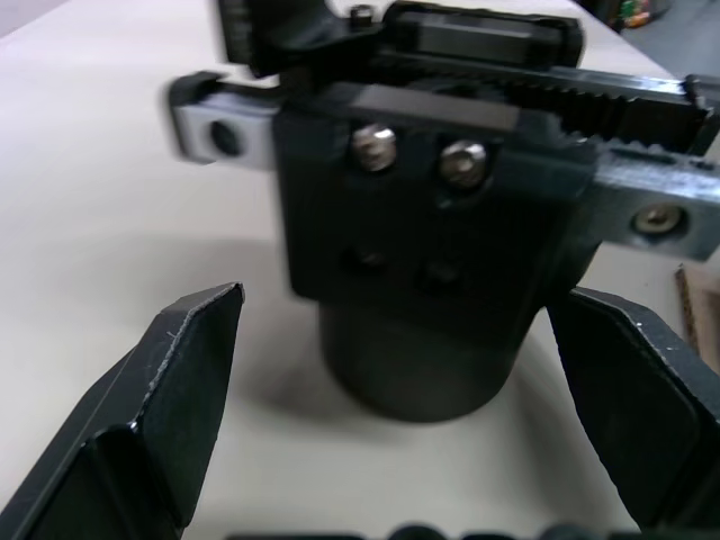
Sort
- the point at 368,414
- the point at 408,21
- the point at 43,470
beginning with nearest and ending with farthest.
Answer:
the point at 43,470 → the point at 408,21 → the point at 368,414

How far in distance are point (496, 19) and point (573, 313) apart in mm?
56

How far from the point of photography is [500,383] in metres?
0.094

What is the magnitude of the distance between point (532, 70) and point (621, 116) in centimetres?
1.6

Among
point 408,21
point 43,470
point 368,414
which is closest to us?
point 43,470

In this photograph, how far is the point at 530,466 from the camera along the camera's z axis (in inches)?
3.43

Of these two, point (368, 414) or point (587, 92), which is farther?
point (368, 414)

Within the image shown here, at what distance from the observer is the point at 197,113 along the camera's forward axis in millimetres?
66

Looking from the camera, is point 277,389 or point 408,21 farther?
point 277,389

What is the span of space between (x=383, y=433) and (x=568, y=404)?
4.2 cm

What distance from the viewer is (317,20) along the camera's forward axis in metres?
0.070

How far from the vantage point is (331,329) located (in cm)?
9.2

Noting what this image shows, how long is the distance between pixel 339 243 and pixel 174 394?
0.106 ft

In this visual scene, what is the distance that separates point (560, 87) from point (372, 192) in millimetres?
38

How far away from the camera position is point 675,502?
6.1 cm

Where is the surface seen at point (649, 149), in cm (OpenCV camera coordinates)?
(4.1, -1.6, 6.2)

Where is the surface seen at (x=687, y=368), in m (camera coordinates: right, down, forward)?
(0.047, 0.015, 0.062)

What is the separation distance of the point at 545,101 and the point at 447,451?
0.068 metres

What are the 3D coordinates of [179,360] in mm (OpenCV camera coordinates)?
(-27, 14, 65)

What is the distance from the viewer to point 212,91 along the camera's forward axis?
6.9cm

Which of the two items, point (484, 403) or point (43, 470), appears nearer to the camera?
point (43, 470)

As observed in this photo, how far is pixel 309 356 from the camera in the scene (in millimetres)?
106

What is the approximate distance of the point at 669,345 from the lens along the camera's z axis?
0.218 feet
